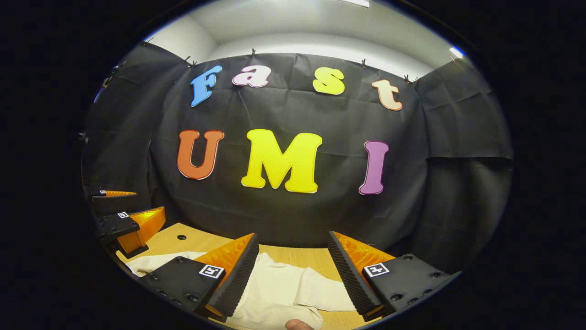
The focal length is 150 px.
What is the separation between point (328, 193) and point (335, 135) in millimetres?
333

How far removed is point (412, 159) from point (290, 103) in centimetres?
82.5

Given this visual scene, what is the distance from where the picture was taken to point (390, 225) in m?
0.71

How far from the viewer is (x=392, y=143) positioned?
2.305 feet

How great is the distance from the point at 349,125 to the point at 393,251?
1.03m

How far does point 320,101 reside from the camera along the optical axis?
732mm

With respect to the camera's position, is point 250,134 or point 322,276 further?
point 250,134

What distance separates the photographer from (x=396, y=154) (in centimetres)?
70.2

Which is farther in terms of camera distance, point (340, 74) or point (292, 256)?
point (340, 74)

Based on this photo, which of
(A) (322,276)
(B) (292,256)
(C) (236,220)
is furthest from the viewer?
(C) (236,220)

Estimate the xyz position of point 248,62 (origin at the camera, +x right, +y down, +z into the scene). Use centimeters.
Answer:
(-31.4, -83.3, 71.2)

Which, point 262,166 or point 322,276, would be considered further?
point 262,166

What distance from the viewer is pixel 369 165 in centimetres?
69.5

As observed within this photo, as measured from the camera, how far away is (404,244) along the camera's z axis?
2.243 feet

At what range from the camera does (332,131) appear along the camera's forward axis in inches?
28.02

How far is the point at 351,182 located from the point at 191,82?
1.28 metres

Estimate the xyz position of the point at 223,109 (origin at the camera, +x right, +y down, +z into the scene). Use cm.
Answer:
(-39.8, -37.7, 69.4)

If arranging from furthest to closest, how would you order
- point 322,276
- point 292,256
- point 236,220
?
point 236,220
point 292,256
point 322,276

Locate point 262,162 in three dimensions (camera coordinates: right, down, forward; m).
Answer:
(-0.154, -0.034, 0.699)

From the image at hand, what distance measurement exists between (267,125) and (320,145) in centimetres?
29.1

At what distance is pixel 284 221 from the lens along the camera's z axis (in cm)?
70.4

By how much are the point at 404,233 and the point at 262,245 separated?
0.93 metres

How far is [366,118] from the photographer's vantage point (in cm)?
72.2
